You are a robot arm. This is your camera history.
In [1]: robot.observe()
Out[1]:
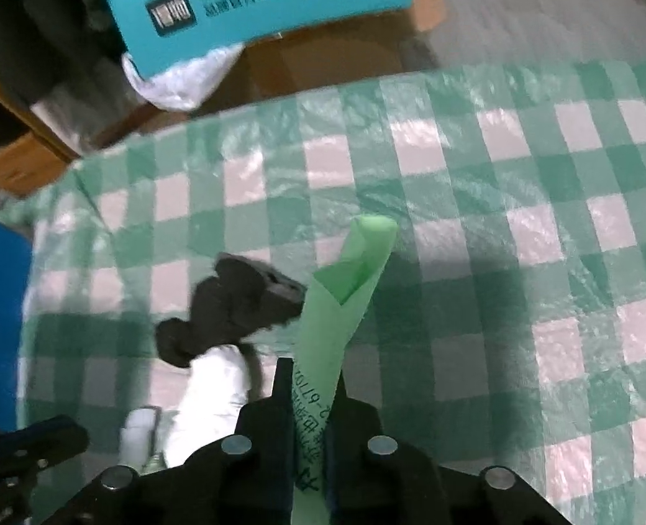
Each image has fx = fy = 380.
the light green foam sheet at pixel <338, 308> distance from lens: 3.7 inches
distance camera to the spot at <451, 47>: 29.0 inches
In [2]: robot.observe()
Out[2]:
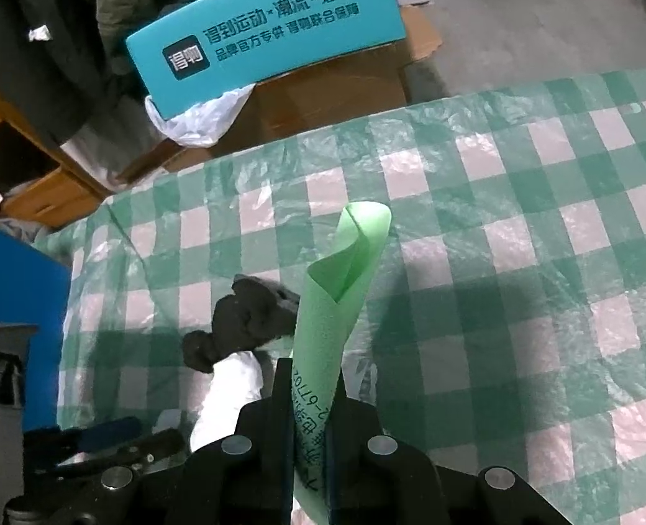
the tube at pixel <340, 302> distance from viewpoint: 3.7 inches
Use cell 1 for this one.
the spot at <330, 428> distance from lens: 3.5 inches
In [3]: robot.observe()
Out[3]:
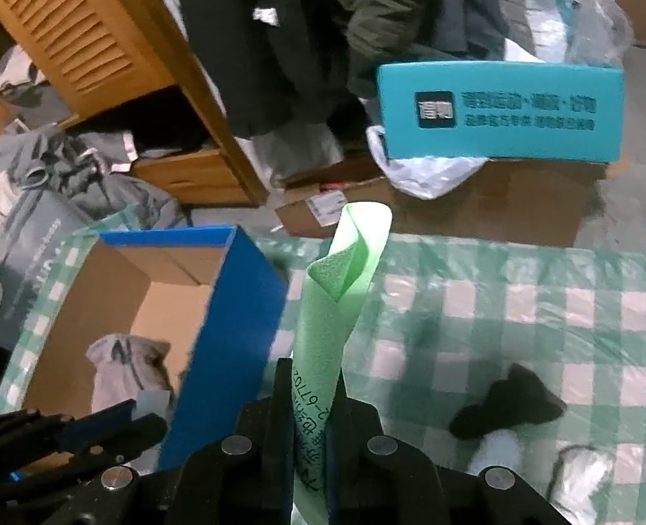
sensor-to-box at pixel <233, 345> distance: 12.2 inches
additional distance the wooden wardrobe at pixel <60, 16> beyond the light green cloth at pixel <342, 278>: 17.6 inches
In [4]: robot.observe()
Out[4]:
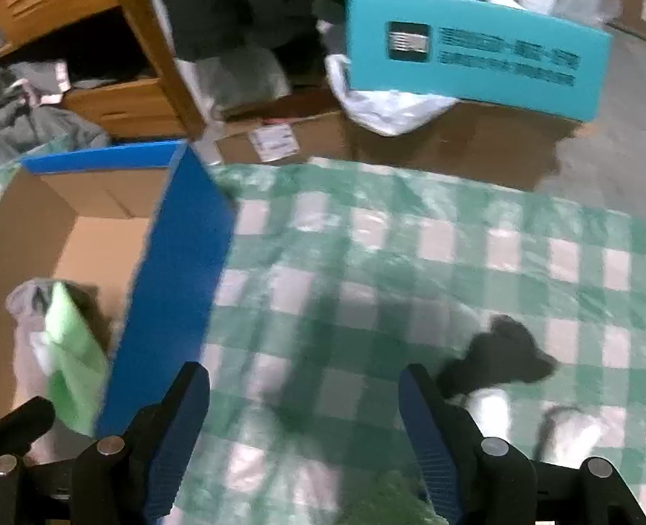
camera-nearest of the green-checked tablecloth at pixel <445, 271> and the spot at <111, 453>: the spot at <111, 453>
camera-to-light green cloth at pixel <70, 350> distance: 10.2 inches
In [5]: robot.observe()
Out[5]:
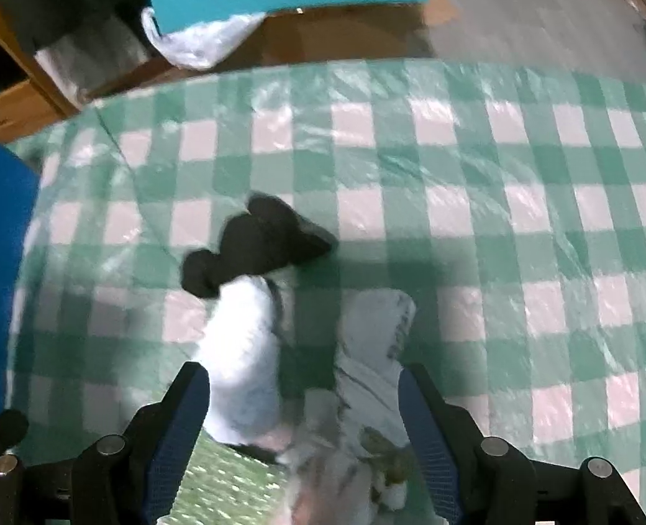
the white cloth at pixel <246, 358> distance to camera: 7.6 inches
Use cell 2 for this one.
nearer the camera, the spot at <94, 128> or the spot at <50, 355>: the spot at <50, 355>
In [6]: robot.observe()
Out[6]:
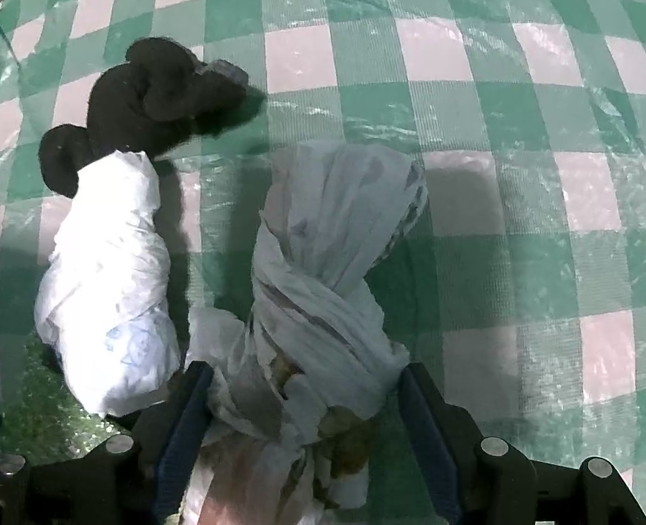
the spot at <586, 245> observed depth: 5.1 inches
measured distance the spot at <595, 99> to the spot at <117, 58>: 9.4 inches
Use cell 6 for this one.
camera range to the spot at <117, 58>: 6.2 inches
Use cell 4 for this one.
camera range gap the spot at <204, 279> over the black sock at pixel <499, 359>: 2.1 inches
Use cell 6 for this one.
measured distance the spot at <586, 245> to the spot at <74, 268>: 7.5 inches
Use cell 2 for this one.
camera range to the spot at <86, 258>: 13.3 inches
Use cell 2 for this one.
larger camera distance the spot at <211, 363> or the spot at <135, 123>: the spot at <135, 123>
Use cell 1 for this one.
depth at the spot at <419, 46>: 29.8 inches
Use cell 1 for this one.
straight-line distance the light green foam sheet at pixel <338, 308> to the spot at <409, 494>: 1.9 inches
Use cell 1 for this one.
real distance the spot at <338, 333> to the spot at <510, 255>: 6.1 inches
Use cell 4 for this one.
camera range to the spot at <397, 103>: 17.7 inches
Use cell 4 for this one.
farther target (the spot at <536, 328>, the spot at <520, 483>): the spot at <536, 328>
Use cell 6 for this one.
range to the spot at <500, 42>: 5.6 inches
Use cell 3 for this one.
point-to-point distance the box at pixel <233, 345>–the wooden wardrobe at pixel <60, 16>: 31.6 inches
